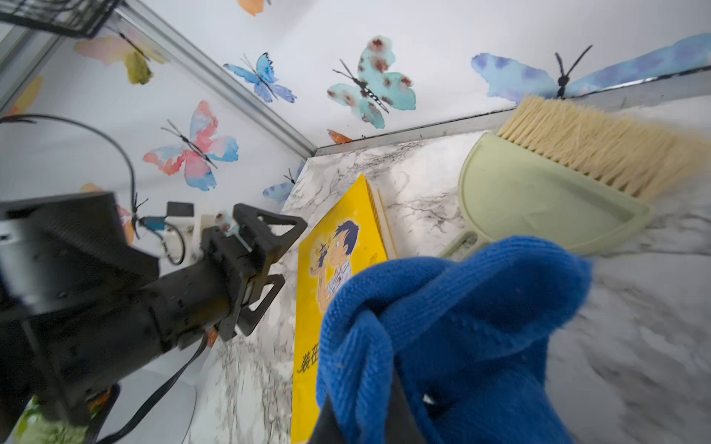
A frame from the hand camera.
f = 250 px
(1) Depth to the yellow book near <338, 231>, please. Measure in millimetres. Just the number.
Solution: 289
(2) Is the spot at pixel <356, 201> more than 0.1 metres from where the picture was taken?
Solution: yes
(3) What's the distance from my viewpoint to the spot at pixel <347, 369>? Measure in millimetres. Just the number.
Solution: 70
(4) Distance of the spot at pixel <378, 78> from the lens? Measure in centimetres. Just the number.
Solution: 30.4
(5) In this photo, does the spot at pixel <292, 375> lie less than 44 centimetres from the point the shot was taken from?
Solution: yes
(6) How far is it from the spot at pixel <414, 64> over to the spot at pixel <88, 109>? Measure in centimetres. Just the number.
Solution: 50.0
